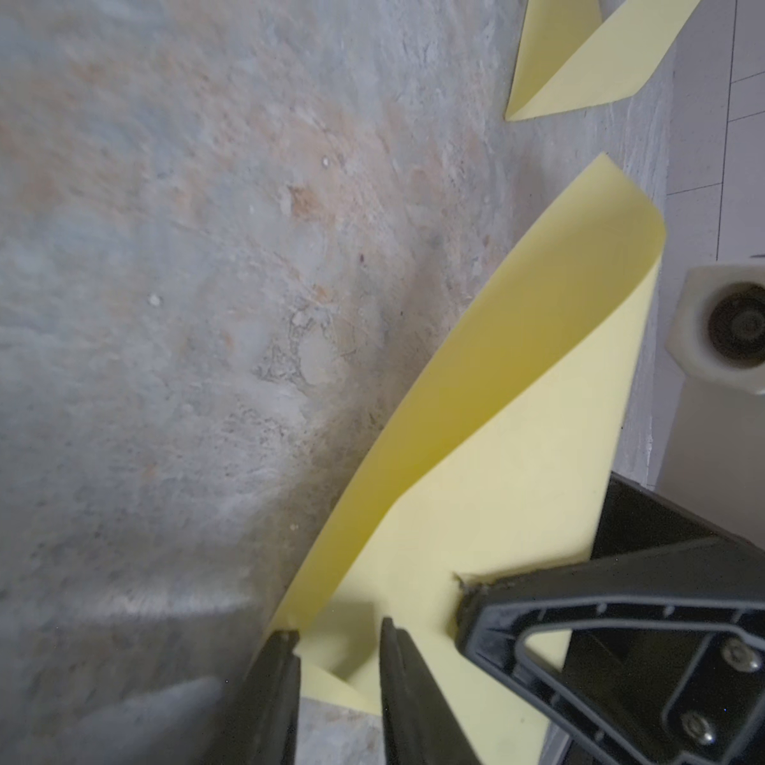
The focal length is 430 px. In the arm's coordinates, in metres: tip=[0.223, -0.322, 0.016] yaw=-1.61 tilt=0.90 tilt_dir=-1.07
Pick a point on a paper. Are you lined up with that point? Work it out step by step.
Paper: pixel (508, 431)
Where the gripper would land, going straight down: (343, 639)
Gap right in the picture ≈ 0.032 m
Gap up in the picture ≈ 0.042 m
Picture right, in the arm's axes = (cos(yaw), sin(yaw)) = (cos(-1.61), sin(-1.61)) = (-0.039, -0.999)
Picture up, in the arm's axes = (-sin(yaw), cos(yaw)) = (0.999, -0.039)
Move = gap right × picture right + gap up × picture up = 0.032 × (-0.039, -0.999) + 0.042 × (0.999, -0.039) = (0.041, -0.034) m
New position = tip + move = (0.223, -0.322) + (0.041, -0.034) = (0.264, -0.356) m
Length of the move = √(0.041² + (-0.034)²) = 0.053 m
Lined up (within 0.02 m)? 0.053 ≥ 0.02, so no
